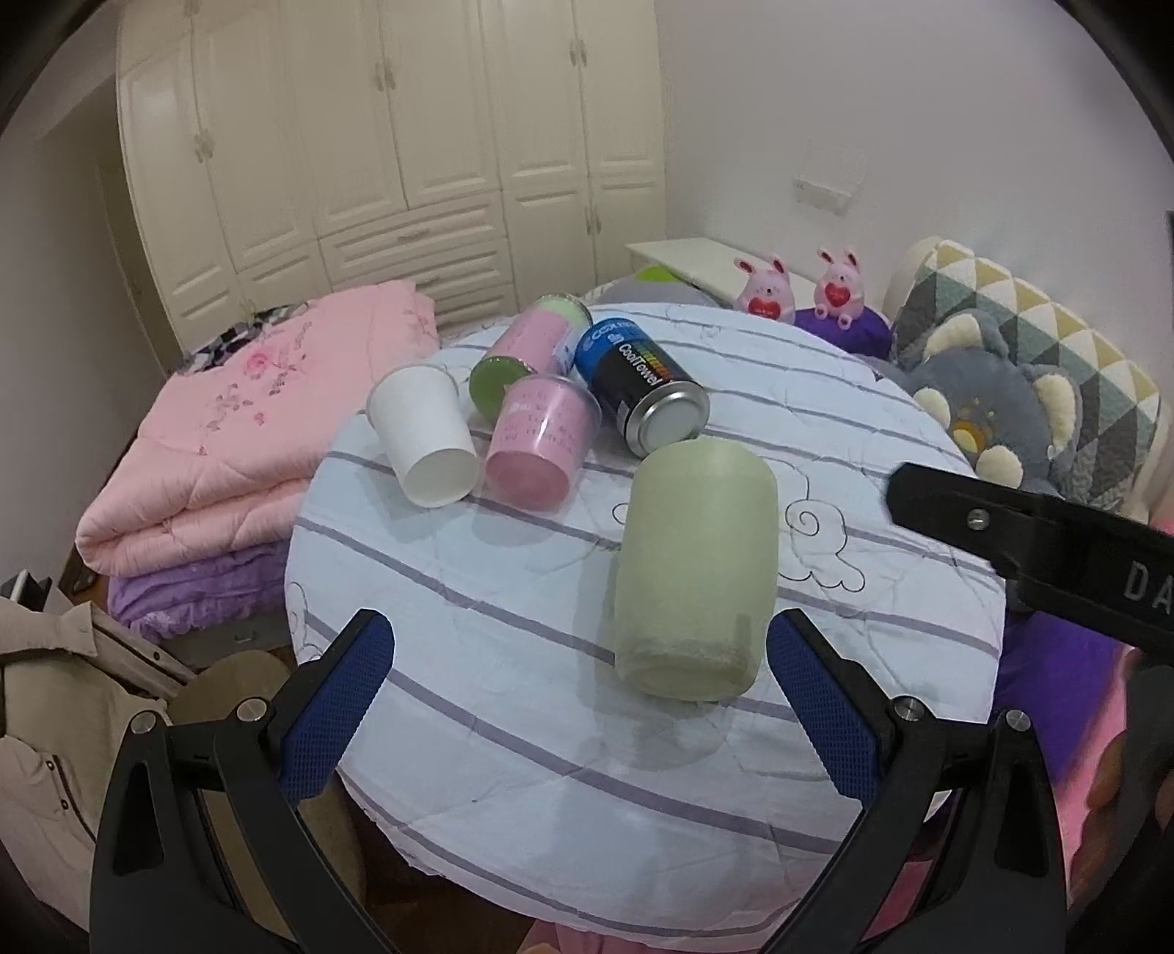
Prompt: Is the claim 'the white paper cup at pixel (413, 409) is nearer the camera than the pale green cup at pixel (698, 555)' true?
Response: no

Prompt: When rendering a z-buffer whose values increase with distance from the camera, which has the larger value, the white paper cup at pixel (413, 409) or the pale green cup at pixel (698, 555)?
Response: the white paper cup

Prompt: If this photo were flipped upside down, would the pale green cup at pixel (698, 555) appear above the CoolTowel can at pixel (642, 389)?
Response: yes

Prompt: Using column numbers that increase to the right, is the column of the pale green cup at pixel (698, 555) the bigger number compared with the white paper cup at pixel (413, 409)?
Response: yes

